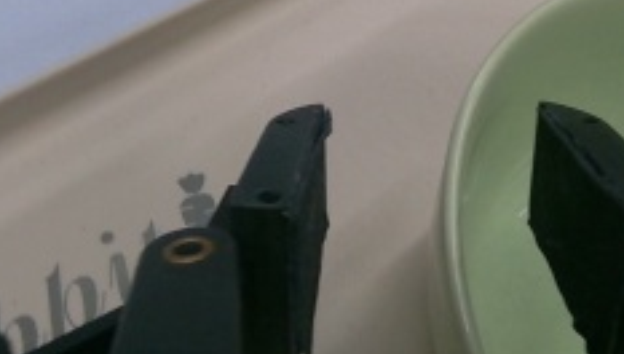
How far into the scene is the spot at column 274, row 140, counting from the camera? 9.2 cm
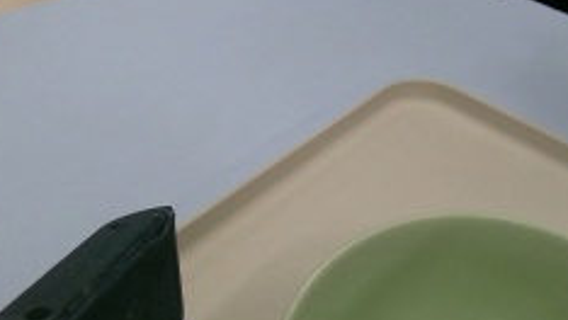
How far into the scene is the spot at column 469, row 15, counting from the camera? 41.9 cm
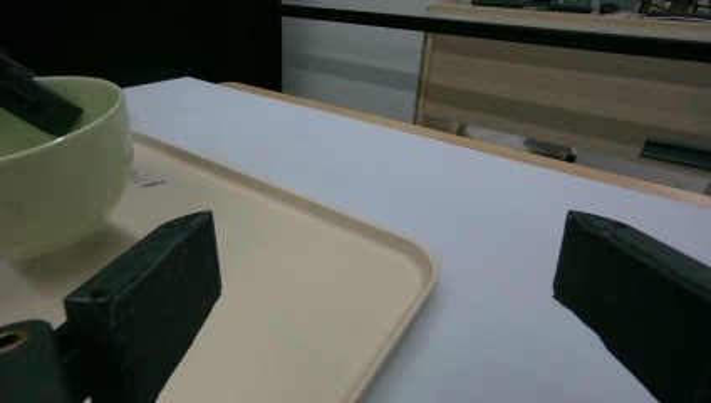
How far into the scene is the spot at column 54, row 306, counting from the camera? 19.5 cm
